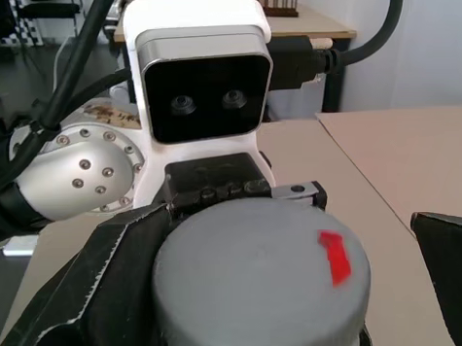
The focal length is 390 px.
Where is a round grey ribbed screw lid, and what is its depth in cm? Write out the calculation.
Location: (249, 301)
Opposite edges: (154, 279), (367, 294)
Apparent size = sqrt((367 - 154)^2 + (294 - 279)^2) = 214 px
True size: about 4.4 cm
Distance = focal length * true size / apparent size = 390 * 4.4 / 214 = 8.0 cm
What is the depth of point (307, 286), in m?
0.08
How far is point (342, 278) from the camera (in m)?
0.08
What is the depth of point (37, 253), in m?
0.36
